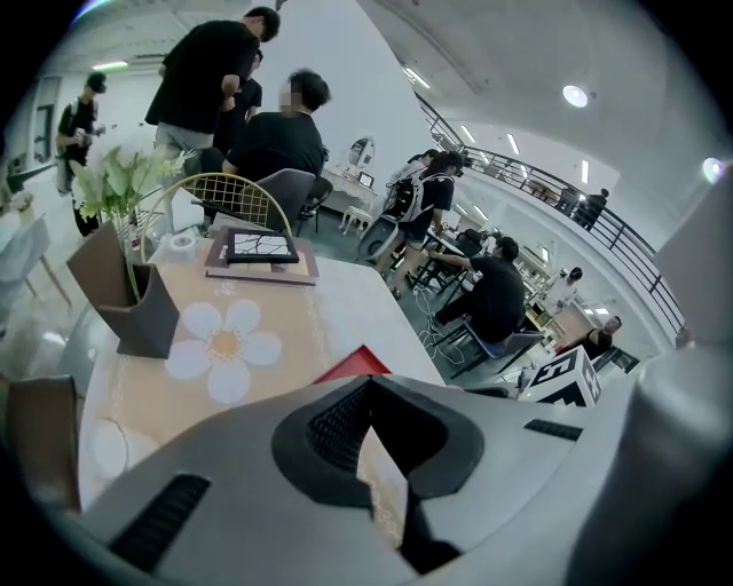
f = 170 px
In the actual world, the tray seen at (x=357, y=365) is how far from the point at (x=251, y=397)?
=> The distance is about 6.8 in.
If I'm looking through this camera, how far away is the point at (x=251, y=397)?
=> Close to 7.1 in.
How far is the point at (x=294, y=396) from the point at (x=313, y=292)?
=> Approximately 12.7 in.
